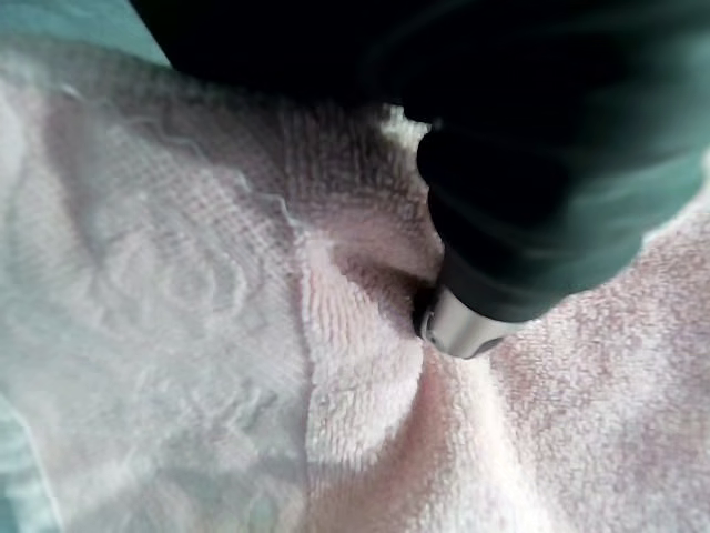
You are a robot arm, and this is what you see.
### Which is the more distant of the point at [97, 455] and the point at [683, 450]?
The point at [97, 455] sits farther back.

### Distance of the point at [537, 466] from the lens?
It's roughly 0.104 m from the lens.

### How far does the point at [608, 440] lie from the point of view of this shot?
0.106 m, roughly.

